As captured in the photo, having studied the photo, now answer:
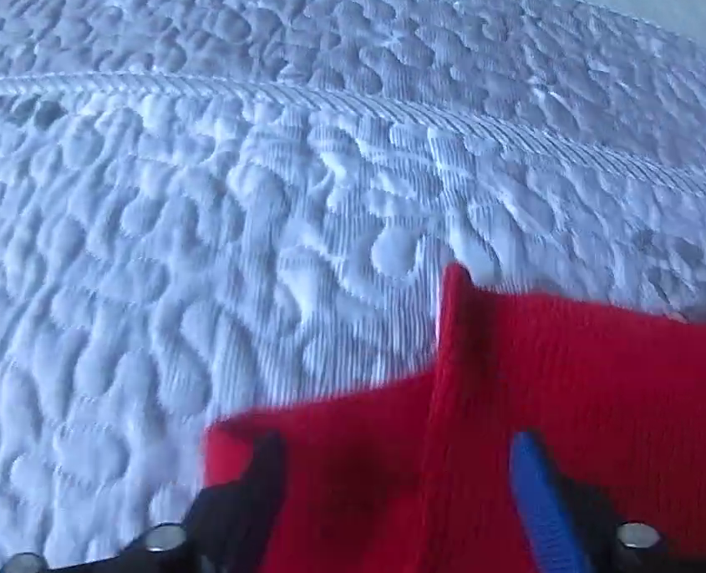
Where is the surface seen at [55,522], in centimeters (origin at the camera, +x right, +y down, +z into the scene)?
(-9.0, 6.8, 12.2)

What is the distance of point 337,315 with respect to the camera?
0.157 metres

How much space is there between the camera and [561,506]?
0.084 meters

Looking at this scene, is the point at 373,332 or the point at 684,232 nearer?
the point at 373,332

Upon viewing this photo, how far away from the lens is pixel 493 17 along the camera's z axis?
0.234m

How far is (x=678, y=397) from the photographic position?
13.5cm

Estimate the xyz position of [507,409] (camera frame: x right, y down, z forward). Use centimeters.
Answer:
(4.3, 3.5, 13.6)

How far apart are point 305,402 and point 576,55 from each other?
218mm

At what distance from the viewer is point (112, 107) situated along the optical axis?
0.190 meters

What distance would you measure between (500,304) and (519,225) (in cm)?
4.4

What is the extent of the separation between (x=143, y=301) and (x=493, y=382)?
0.110 meters

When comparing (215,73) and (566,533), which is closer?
(566,533)

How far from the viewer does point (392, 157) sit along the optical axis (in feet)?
0.610

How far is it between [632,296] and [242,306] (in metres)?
0.138

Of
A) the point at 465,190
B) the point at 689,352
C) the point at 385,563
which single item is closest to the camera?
the point at 385,563

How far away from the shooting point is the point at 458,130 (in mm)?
195

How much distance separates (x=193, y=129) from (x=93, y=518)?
0.142m

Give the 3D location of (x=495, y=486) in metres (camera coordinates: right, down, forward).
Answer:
(0.038, 0.054, 0.126)

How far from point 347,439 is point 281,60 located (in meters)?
0.161

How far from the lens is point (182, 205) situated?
0.559 ft

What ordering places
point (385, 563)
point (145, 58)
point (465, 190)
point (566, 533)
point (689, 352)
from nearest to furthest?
1. point (566, 533)
2. point (385, 563)
3. point (689, 352)
4. point (465, 190)
5. point (145, 58)

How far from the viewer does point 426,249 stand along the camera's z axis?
6.68 inches
